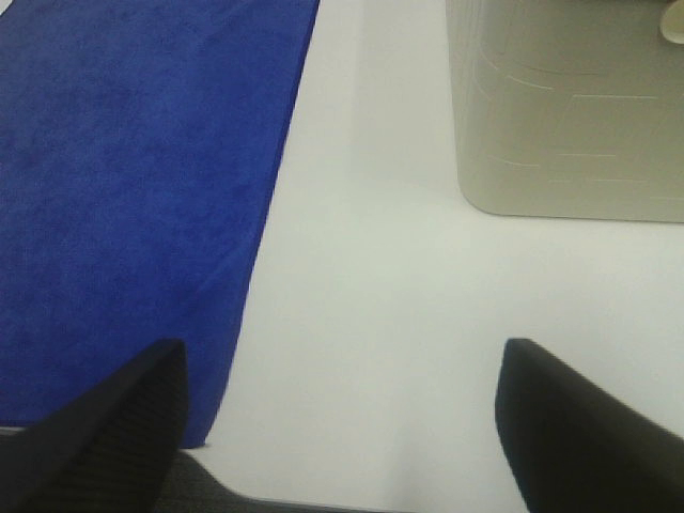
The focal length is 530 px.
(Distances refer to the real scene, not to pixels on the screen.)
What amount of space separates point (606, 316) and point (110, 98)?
43.8 centimetres

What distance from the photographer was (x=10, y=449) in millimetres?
75

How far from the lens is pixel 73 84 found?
49.0 cm

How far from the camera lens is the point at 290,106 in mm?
478

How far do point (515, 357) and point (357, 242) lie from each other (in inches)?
11.29

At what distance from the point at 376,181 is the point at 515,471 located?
1.084 feet

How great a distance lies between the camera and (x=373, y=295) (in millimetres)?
371

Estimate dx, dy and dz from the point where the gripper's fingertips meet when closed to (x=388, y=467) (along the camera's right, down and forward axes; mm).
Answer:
(26, 100, 188)

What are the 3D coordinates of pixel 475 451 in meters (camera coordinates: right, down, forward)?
(0.077, 0.124, 0.313)

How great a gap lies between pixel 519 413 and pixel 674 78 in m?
0.26

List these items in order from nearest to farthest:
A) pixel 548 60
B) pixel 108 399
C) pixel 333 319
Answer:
pixel 108 399 < pixel 548 60 < pixel 333 319

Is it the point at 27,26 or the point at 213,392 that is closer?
the point at 213,392

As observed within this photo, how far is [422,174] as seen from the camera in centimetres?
43.2

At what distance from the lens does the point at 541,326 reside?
14.08 inches

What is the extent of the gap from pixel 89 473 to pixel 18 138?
18.15 inches

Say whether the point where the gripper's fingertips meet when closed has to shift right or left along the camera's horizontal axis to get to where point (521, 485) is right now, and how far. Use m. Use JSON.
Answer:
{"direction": "right", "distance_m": 0.036}

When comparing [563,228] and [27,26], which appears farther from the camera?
[27,26]

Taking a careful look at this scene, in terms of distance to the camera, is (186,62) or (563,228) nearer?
(563,228)

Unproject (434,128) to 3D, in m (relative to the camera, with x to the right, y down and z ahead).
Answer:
(0.079, -0.094, 0.461)

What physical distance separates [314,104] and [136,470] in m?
0.42

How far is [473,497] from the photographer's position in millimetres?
300

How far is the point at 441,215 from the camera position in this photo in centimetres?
40.9

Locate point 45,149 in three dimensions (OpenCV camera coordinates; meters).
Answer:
(-0.246, -0.074, 0.447)

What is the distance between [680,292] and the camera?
0.37m

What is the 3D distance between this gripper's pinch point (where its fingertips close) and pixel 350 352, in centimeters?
23.1

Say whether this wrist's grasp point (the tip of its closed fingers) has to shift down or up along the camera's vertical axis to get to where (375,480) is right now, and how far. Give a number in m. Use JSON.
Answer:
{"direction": "down", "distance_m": 0.106}

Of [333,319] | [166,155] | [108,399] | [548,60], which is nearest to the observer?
[108,399]
